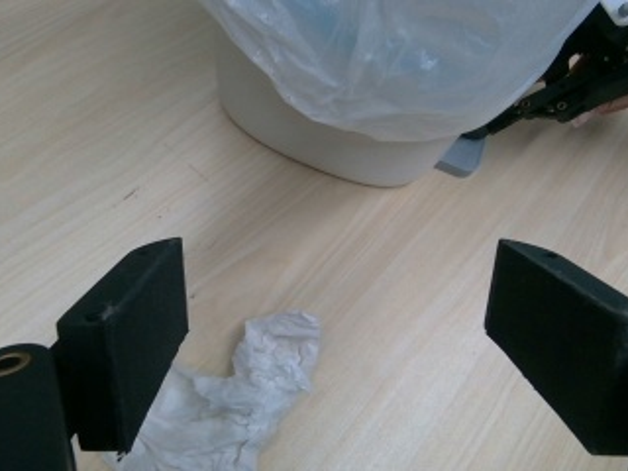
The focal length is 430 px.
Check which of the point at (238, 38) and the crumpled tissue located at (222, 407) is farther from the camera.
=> the crumpled tissue located at (222, 407)
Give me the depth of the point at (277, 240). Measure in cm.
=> 28.4 cm
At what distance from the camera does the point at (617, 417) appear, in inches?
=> 2.8 in
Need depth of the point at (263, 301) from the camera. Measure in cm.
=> 26.5 cm
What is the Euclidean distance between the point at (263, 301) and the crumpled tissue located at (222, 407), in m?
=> 0.066 m
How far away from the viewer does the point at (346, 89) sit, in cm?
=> 18.2 cm
